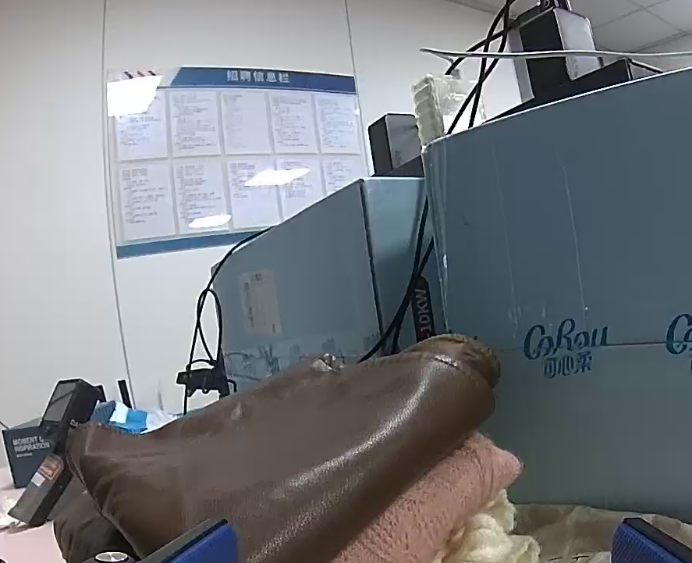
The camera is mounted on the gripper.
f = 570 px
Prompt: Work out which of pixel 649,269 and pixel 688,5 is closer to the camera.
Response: Pixel 649,269

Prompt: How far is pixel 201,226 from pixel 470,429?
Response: About 2.1 meters

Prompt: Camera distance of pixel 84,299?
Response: About 1.9 meters

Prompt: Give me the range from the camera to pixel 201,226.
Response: About 2.2 meters

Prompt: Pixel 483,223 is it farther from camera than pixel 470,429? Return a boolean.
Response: True

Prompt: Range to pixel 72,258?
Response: About 1.9 meters

